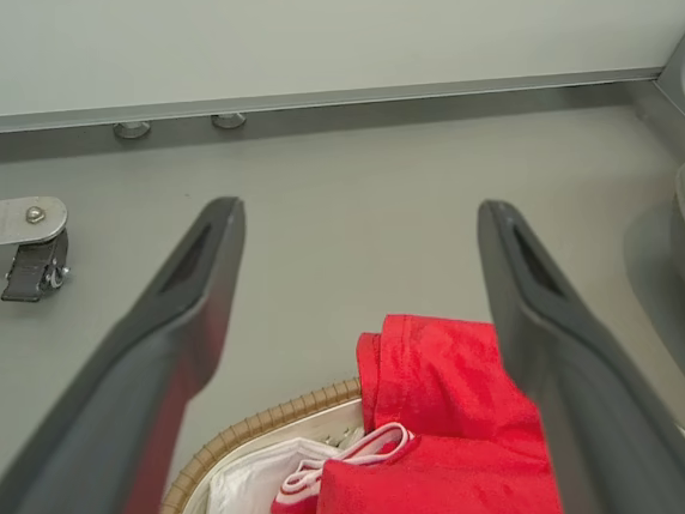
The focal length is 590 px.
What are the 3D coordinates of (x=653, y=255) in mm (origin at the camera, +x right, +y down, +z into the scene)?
(338, -2, 633)

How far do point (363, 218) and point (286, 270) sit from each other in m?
0.10

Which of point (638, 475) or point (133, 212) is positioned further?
point (133, 212)

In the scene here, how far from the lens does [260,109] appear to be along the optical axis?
0.60m

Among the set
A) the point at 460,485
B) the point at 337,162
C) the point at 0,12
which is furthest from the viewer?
the point at 337,162

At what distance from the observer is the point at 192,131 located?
65.4 centimetres

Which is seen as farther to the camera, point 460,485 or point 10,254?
point 10,254

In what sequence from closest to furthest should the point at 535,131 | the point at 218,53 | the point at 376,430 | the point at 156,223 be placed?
the point at 376,430 → the point at 218,53 → the point at 156,223 → the point at 535,131

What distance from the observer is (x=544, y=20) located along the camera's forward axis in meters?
0.60

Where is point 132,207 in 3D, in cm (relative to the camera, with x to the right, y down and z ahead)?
(-20.8, -5.0, 58.3)

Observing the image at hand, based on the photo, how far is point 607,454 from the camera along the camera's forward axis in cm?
6.6

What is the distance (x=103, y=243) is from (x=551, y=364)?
540 millimetres

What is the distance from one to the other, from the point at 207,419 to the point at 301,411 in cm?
16.3

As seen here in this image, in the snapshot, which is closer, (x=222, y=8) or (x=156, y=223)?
(x=222, y=8)

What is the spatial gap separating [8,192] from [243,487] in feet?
1.35

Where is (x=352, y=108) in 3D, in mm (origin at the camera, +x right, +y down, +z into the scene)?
(15, -184, 710)

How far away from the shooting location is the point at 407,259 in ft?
1.93

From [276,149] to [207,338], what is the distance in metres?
0.58

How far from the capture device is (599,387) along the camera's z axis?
0.07 metres

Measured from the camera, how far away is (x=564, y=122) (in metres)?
0.74

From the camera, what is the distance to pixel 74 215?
0.57 m

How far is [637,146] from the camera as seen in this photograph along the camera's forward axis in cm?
73.6

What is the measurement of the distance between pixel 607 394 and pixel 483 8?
1.884 ft
